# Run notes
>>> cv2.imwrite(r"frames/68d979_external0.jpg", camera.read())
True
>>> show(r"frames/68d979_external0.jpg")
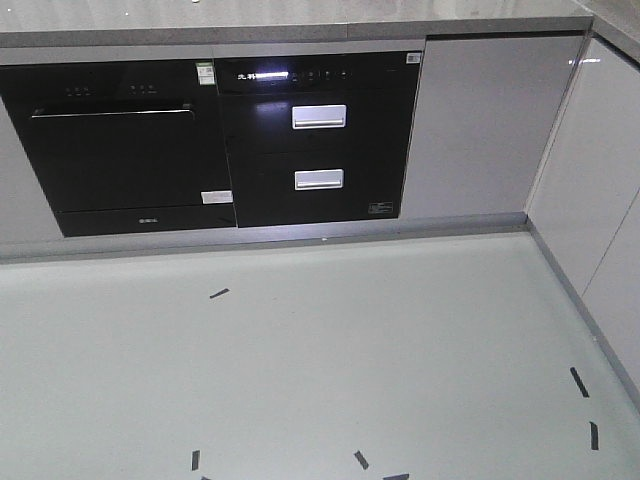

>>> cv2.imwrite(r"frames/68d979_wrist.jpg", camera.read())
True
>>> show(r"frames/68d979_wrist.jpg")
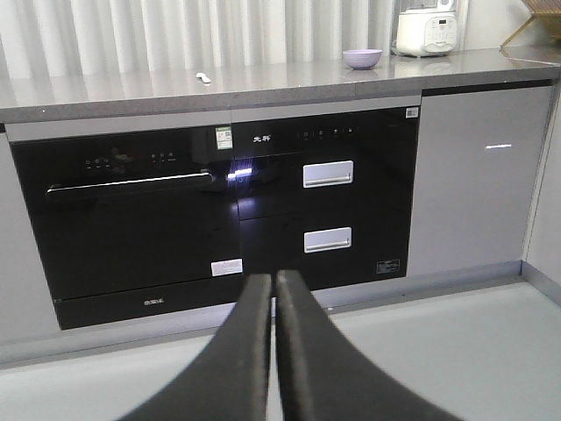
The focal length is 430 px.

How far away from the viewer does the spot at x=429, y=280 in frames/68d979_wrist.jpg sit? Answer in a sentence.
The estimated depth of the spot at x=429, y=280 in frames/68d979_wrist.jpg from the camera is 1.61 m.
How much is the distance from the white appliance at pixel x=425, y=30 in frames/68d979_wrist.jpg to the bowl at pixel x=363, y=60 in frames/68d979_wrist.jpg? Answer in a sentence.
From the white appliance at pixel x=425, y=30 in frames/68d979_wrist.jpg to the bowl at pixel x=363, y=60 in frames/68d979_wrist.jpg it is 0.39 m.
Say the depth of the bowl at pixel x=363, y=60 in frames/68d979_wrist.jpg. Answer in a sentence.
Relative to the camera, the bowl at pixel x=363, y=60 in frames/68d979_wrist.jpg sits at a depth of 1.45 m.
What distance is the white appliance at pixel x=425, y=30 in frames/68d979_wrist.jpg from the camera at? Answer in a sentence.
The distance between the camera and the white appliance at pixel x=425, y=30 in frames/68d979_wrist.jpg comes out to 1.66 m.
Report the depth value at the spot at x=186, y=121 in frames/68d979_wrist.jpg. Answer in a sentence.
The image puts the spot at x=186, y=121 in frames/68d979_wrist.jpg at a depth of 1.21 m.
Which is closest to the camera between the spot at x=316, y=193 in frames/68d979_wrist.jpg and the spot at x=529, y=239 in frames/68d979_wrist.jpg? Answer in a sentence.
Of the spot at x=316, y=193 in frames/68d979_wrist.jpg and the spot at x=529, y=239 in frames/68d979_wrist.jpg, the one in front from the camera's view is the spot at x=316, y=193 in frames/68d979_wrist.jpg.
